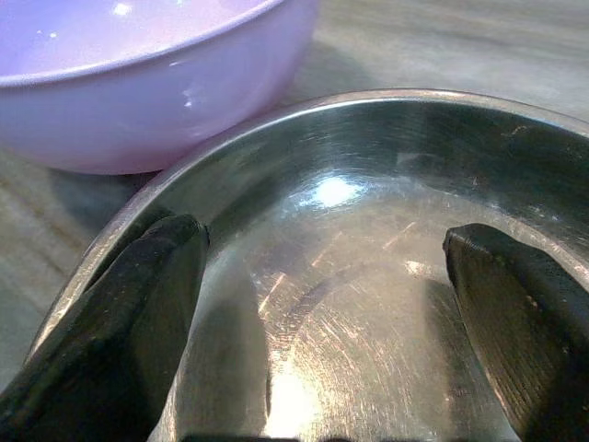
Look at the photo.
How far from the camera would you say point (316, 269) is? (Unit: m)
About 0.118 m.
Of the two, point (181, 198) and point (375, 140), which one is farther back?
Point (375, 140).
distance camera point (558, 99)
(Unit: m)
About 0.153 m.
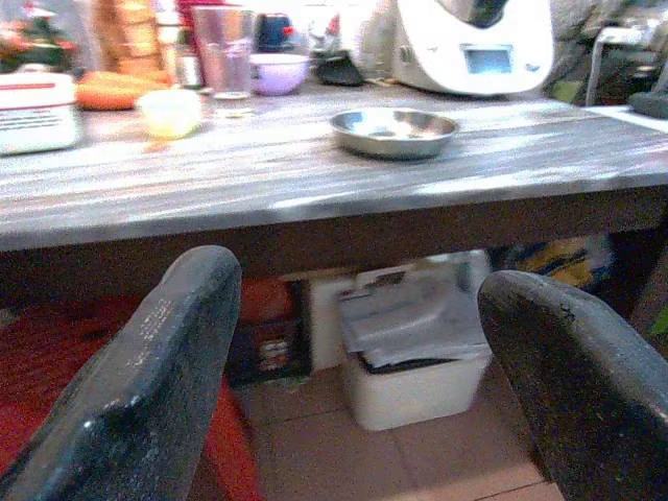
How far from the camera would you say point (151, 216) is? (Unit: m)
About 0.357 m.
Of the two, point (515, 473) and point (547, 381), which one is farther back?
Point (515, 473).
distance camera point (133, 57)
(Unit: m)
About 0.803 m.
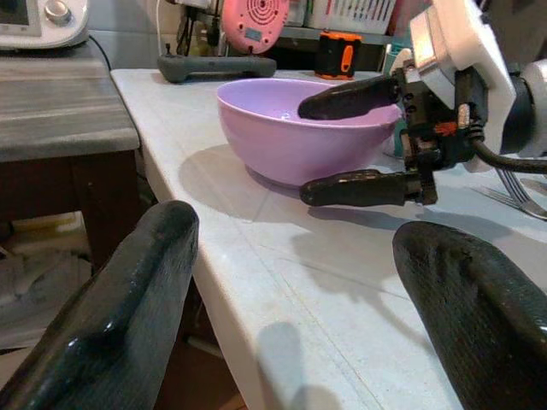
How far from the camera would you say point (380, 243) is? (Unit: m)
About 0.223 m.
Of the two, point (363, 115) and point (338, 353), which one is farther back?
Point (363, 115).
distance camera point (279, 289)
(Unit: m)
About 0.181 m.
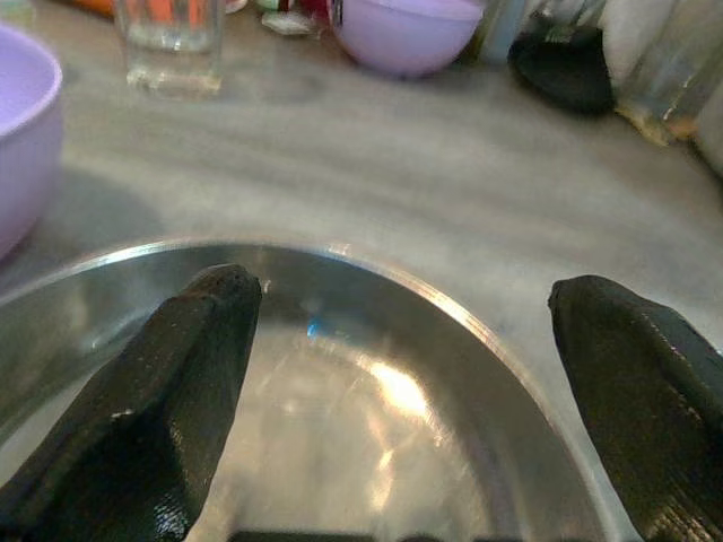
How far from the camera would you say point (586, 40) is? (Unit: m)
About 0.414 m.
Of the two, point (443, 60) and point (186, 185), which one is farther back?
Point (443, 60).
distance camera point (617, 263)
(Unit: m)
About 0.230 m.
